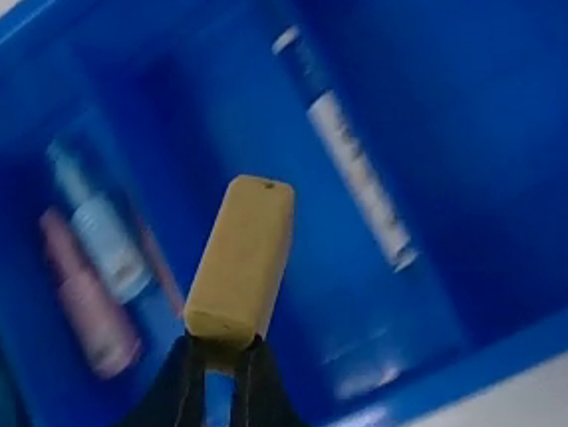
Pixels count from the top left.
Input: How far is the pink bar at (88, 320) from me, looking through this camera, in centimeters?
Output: 35 centimeters.
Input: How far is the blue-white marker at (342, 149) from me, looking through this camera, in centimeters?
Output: 31 centimeters.
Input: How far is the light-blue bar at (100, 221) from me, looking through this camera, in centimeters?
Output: 35 centimeters.
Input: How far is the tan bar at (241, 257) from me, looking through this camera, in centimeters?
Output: 14 centimeters.
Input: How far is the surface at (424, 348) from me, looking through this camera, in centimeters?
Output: 31 centimeters.
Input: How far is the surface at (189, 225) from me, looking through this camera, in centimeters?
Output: 33 centimeters.
